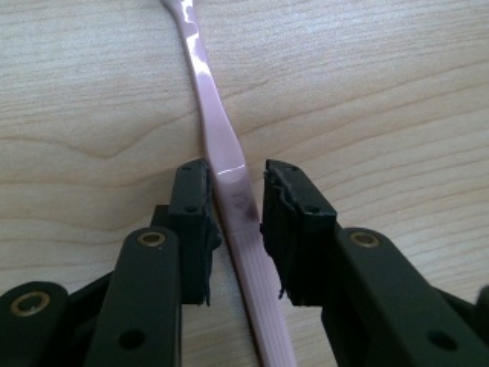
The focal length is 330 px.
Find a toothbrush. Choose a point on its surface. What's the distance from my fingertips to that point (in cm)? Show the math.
Where the fingertips would meet: at (233, 189), depth ≈ 11.2 cm
Toothbrush: at (223, 155), depth ≈ 10.4 cm
Forward = object depth - fingertip depth = 10.4 - 11.2 = -0.8 cm
Right of the fingertips ≈ -0.3 cm
Down from the fingertips ≈ -1.1 cm
Total distance = sqrt(forward^2 + right^2 + down^2) = sqrt((-0.8)^2 + (-0.3)^2 + (-1.1)^2) = 1.4 cm
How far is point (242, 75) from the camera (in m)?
0.109
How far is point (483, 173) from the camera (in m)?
0.127
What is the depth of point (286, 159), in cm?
11.6
